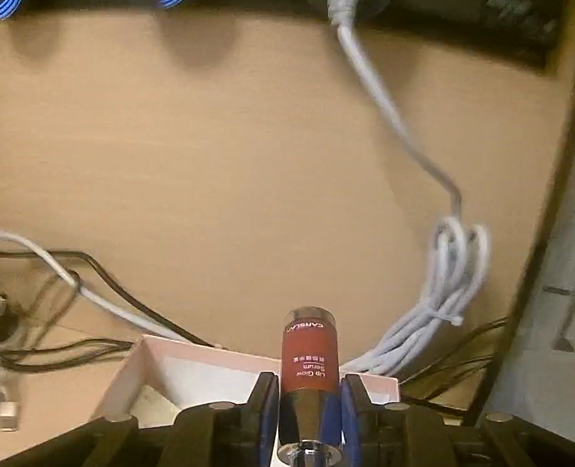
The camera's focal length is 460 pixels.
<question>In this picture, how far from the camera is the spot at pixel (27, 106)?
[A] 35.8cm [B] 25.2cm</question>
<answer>[A]</answer>
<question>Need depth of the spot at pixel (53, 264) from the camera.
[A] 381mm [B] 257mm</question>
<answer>[A]</answer>
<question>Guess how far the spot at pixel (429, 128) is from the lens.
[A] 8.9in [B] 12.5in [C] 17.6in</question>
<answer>[B]</answer>
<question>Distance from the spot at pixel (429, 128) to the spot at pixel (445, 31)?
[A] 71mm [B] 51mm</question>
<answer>[A]</answer>
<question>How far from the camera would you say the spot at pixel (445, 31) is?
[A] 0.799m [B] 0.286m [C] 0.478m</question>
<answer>[B]</answer>
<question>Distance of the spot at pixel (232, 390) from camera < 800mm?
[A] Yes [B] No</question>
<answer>[A]</answer>
